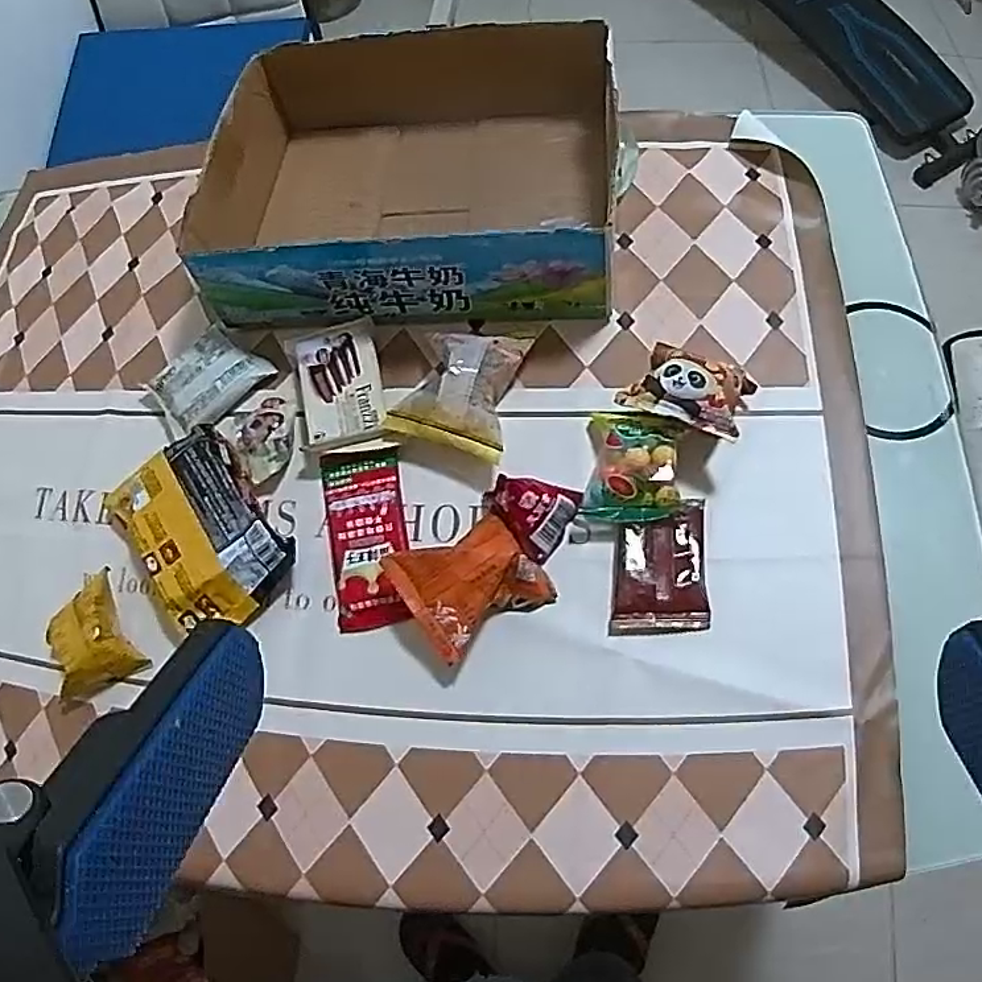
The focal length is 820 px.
Which side of the small yellow packet at (x=95, y=642) do I nudge, right or left, so it ends up farther from the middle of the image?
right
Which side, right or left, should the arm veer to avoid clipping the dark red bar?
left
Which would a vertical shutter slit moving right-to-left across the frame expose first, the red packet at (x=366, y=547) or the panda packet at (x=693, y=388)?
the panda packet
If some code reports x(the dark red bar) > x(the orange packet at (x=462, y=586)) for this photo, which way across the image, right or left, does its x-axis run?
right
If a divider were set up midway between the panda packet at (x=693, y=388) and the red packet at (x=366, y=547), which compartment would the red packet at (x=366, y=547) end up in, from the camera's view: right or left?
left
